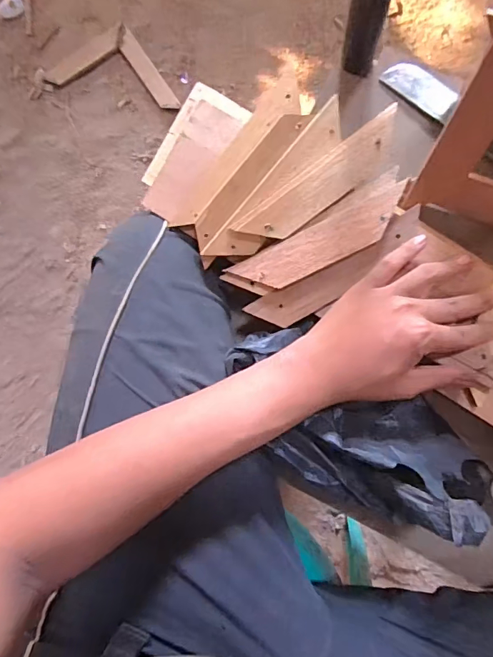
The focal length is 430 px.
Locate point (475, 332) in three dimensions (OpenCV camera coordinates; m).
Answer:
(0.184, 0.003, 0.349)

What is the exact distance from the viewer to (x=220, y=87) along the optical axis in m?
0.828

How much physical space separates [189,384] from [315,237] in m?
0.164

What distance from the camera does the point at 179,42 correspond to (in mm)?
826

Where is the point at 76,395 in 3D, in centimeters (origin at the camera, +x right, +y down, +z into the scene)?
(-14.4, 5.7, 36.8)

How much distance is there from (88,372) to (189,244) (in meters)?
0.146

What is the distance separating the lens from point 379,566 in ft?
2.916

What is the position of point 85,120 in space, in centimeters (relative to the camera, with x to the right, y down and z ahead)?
(-32.5, -42.1, 87.5)

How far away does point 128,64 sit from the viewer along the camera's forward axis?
2.745 feet

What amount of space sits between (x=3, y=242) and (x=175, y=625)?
839 millimetres

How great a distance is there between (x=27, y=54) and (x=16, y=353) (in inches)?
24.44

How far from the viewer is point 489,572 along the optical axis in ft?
1.356

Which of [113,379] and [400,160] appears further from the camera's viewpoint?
[400,160]

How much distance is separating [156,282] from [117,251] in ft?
0.160

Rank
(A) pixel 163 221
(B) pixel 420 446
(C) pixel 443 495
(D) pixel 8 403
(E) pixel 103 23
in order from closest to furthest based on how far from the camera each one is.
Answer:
(C) pixel 443 495
(B) pixel 420 446
(A) pixel 163 221
(E) pixel 103 23
(D) pixel 8 403

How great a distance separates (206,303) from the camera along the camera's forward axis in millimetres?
385

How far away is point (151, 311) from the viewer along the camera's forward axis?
362mm

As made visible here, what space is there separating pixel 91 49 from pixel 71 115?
12.9 centimetres

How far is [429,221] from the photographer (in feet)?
1.345

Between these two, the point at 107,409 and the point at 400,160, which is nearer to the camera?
the point at 107,409

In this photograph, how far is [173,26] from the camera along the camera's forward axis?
824mm

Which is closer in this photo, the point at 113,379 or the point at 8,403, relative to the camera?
the point at 113,379

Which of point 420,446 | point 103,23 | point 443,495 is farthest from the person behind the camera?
point 103,23
